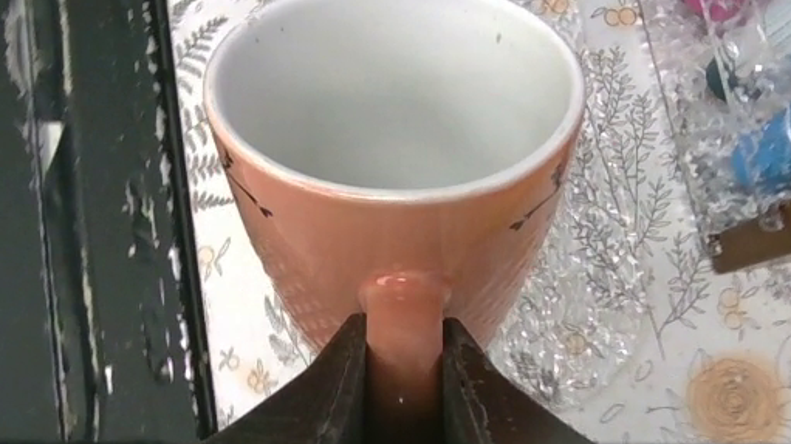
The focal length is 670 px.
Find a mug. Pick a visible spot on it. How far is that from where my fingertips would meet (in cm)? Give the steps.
Where the fingertips would meet: at (405, 331), depth ~ 14.9 cm
Mug: at (395, 87), depth ~ 18.0 cm
Forward = object depth - fingertip depth = 18.0 - 14.9 = 3.1 cm
Right of the fingertips ~ -0.3 cm
Down from the fingertips ~ -6.2 cm
Straight-line distance = sqrt(forward**2 + right**2 + down**2) = sqrt(3.1**2 + (-0.3)**2 + (-6.2)**2) = 6.9 cm
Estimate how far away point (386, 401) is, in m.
0.120
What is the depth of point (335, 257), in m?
0.134
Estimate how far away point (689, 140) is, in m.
0.325
